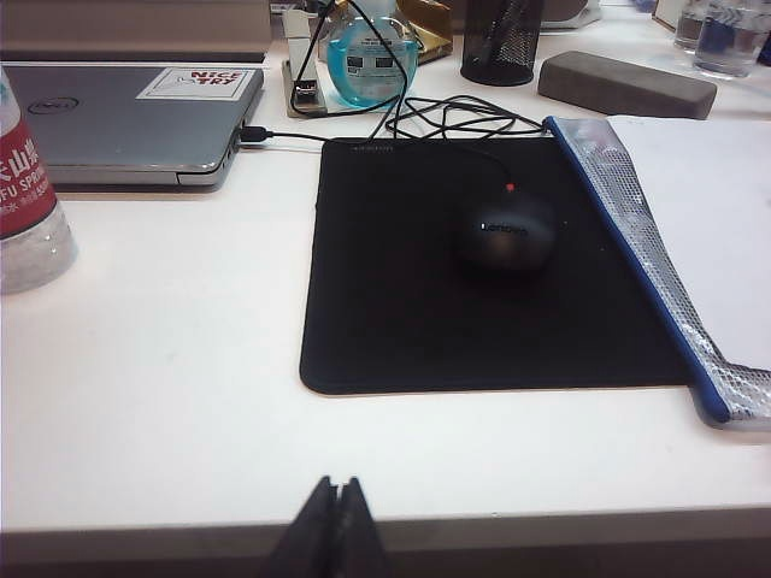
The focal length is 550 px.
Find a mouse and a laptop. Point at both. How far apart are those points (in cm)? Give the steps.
Mouse: pixel (504, 234), depth ≈ 32.1 cm
Laptop: pixel (127, 127), depth ≈ 44.5 cm
Gap across the image ≈ 29.6 cm
Depth gap = 44.5 - 32.1 = 12.4 cm
Straight-line distance = sqrt(gap across the image^2 + depth gap^2) = sqrt(29.6^2 + 12.4^2) = 32.1 cm
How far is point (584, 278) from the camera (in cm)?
33.2
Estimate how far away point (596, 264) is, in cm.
34.4
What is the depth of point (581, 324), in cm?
29.9
